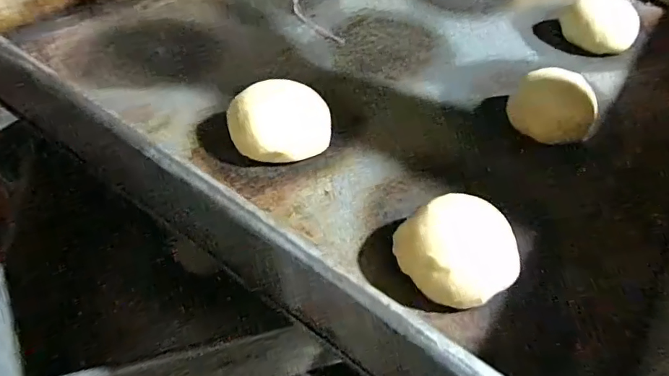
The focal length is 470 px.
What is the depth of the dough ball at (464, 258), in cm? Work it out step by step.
Edge pixels: (411, 281), (507, 218)
Physical span ~ 4.8 cm
Apparent span = sqrt((507 - 411)**2 + (281 - 218)**2) = 115 px
Depth = focal length * physical span / apparent span = 470 * 4.8 / 115 = 19.6 cm
